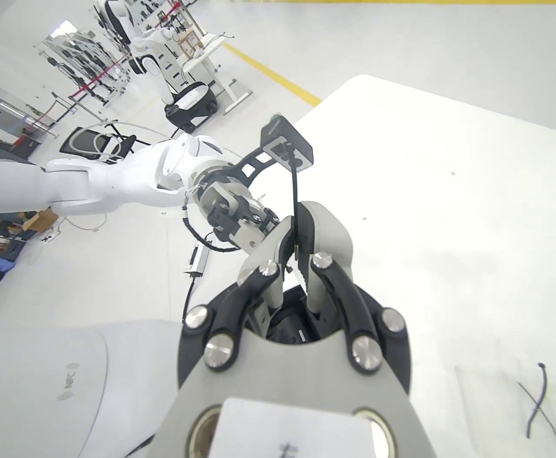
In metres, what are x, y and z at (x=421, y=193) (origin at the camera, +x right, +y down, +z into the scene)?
(0.280, -0.045, 0.427)

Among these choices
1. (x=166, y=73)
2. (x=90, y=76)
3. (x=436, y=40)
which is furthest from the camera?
(x=90, y=76)

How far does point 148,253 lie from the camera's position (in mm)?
1866

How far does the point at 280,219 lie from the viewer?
0.547 metres

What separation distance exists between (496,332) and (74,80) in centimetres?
719.9

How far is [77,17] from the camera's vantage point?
3.818 metres

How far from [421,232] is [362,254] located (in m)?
0.125

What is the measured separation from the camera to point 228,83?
9.854 ft

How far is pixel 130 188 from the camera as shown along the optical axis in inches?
13.38

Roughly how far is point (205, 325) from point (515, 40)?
2.323 metres

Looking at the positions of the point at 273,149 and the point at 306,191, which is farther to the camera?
the point at 306,191

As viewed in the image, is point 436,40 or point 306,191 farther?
point 436,40

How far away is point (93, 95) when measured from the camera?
4503mm

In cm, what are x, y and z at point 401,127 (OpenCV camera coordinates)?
(29.2, -23.8, 53.1)

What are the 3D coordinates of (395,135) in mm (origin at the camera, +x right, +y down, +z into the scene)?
(274, -213, 526)

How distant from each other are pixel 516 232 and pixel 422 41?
216.2 cm

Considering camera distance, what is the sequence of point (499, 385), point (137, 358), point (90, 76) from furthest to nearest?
point (90, 76), point (137, 358), point (499, 385)

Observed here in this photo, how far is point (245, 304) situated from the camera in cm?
7.0

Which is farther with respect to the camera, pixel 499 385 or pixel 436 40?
pixel 436 40

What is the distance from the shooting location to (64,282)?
7.345 ft

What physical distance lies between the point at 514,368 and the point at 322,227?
39.5 cm

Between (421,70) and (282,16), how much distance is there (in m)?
3.137

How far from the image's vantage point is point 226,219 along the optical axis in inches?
7.19
